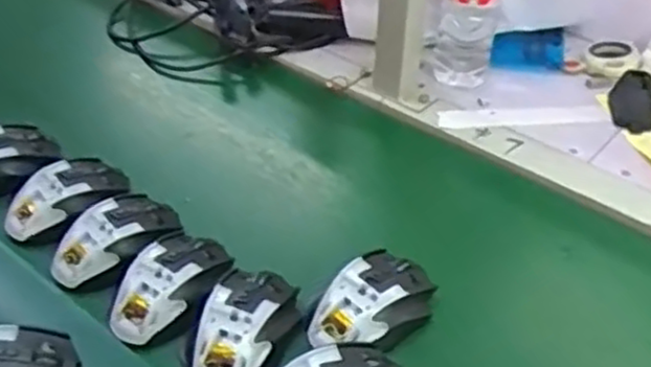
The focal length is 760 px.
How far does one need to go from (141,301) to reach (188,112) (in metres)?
0.301

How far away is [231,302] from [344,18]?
46.0cm

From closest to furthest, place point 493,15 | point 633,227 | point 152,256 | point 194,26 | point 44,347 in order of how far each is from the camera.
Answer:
1. point 44,347
2. point 152,256
3. point 633,227
4. point 493,15
5. point 194,26

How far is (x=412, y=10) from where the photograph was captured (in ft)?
2.741

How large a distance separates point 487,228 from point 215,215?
26.9 cm

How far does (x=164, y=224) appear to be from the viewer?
0.676 m

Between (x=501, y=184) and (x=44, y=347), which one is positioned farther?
(x=501, y=184)

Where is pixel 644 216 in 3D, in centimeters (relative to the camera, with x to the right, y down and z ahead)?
(30.0, 3.1, 73.4)

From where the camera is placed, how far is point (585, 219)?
0.727m

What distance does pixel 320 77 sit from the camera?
2.964 ft

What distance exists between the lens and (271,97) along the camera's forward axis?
0.914 meters

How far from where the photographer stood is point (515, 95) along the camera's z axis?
878 mm

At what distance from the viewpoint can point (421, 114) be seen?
2.807ft

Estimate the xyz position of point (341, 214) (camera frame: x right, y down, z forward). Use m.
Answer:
(0.016, 0.031, 0.765)

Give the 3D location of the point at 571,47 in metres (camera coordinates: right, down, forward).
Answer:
(0.308, -0.170, 0.968)

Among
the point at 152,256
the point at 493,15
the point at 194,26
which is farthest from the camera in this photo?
the point at 194,26

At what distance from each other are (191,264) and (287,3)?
0.503 metres

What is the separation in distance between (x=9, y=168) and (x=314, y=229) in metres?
0.304

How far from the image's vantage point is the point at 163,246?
642 mm

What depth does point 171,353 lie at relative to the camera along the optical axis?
1.969 ft

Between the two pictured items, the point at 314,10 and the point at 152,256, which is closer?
the point at 152,256

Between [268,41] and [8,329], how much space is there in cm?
52.6

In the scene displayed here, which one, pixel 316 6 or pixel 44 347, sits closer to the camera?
pixel 44 347
